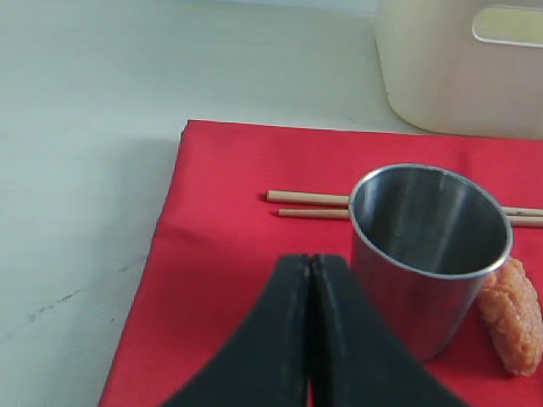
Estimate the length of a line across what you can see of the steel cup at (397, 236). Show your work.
True size ~ 7.1 cm
Opposite edges: (349, 202), (478, 293)
Size in the image = sqrt((478 - 349)**2 + (293 - 202)**2) = 158 px
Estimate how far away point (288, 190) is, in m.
0.39
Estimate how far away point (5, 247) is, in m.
0.34
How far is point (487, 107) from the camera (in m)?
0.46
